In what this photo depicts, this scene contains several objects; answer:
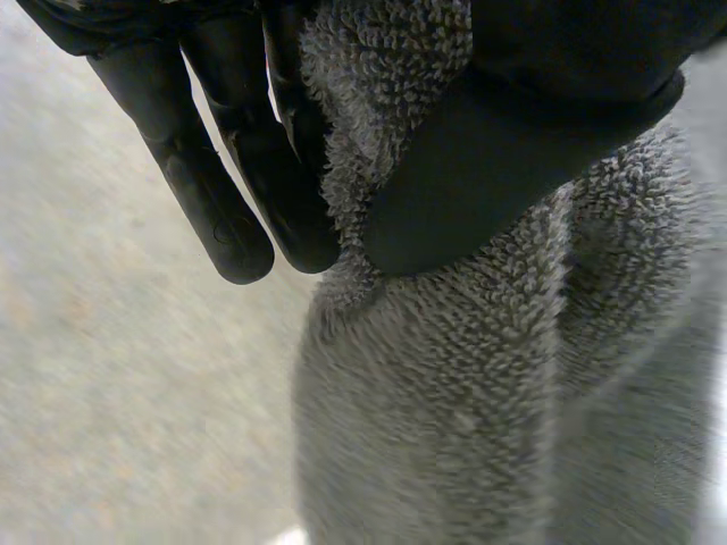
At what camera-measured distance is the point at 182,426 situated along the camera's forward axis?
603 millimetres

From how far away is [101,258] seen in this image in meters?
0.59

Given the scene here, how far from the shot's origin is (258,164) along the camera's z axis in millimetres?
131

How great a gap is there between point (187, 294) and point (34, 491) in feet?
0.97

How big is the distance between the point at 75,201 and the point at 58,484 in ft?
1.18

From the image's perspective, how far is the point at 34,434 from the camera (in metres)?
0.55

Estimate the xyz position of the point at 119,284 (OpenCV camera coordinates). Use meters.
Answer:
(-0.326, 0.011, 0.591)

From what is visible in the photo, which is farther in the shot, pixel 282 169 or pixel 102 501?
pixel 102 501

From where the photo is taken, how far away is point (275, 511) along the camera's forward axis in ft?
2.08

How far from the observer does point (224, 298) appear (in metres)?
0.63

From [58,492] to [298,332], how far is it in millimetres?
357

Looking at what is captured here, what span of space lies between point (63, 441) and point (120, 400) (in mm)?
79

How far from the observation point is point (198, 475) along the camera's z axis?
0.60 meters

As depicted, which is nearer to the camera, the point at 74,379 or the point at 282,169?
the point at 282,169

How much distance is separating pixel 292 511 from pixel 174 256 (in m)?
0.40

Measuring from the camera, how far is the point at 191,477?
0.60m

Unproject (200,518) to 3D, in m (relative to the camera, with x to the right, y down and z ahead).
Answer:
(-0.223, 0.329, 0.600)

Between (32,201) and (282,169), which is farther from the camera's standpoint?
(32,201)

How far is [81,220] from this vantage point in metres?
0.58

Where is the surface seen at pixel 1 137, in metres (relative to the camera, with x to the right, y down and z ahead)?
(-0.461, -0.176, 0.562)

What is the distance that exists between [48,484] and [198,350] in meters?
0.23
